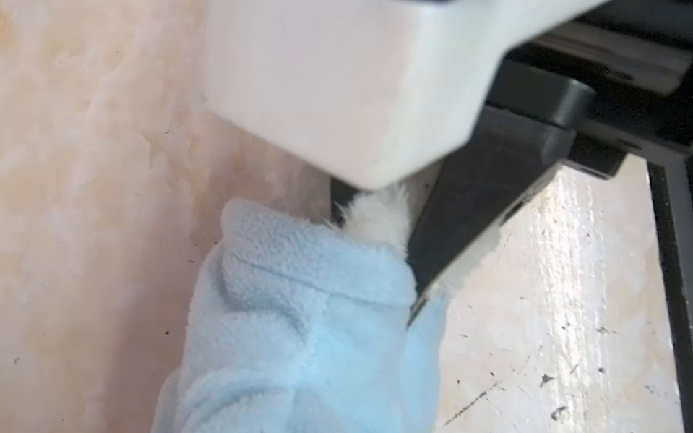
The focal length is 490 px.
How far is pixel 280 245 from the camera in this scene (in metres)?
0.119

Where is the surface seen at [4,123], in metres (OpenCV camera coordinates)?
(-0.251, -0.065, 0.314)

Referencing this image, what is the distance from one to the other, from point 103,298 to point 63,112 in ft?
0.444

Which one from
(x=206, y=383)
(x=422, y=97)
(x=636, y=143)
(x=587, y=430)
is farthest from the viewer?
(x=587, y=430)

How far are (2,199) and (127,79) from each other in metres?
0.118

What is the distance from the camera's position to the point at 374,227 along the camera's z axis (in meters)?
0.134

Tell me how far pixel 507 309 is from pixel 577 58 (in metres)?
0.174

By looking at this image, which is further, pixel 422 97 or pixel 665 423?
pixel 665 423

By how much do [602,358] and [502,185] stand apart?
18.2 centimetres

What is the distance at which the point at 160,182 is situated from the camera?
0.975 feet

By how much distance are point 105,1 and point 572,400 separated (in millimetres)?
382

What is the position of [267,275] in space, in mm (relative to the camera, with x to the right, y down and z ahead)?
(-20, 13, 117)

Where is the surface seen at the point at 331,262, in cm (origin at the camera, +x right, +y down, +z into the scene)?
(-0.4, 1.0, 11.5)

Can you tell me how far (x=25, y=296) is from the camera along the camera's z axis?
0.276 metres

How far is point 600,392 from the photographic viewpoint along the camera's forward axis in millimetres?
261

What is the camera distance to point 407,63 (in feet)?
0.173

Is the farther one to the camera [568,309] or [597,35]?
[568,309]

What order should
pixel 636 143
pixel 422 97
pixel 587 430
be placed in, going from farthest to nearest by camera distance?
pixel 587 430 → pixel 636 143 → pixel 422 97

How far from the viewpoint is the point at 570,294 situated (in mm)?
275

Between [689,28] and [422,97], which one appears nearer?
[422,97]

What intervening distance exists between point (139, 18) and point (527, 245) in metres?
0.293

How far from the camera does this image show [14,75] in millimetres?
327

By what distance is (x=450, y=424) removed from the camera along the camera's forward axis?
0.256m
